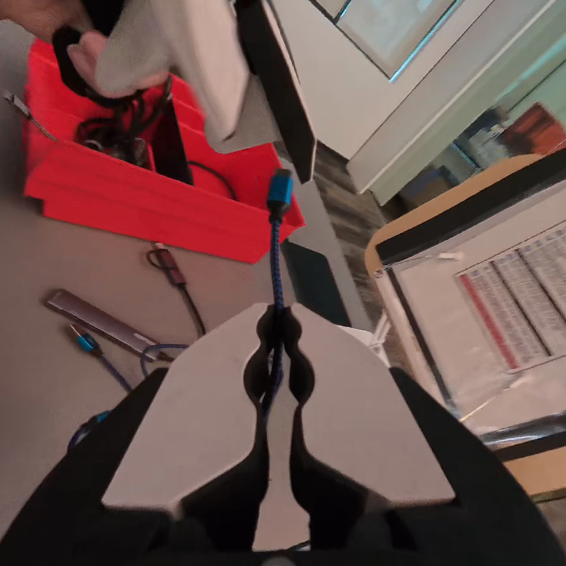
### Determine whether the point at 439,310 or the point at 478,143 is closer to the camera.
The point at 439,310

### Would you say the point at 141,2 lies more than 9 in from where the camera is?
No

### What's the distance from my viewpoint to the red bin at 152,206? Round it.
Approximately 15 in

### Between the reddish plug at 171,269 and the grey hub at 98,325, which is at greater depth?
The reddish plug

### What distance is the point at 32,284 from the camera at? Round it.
Approximately 13 in

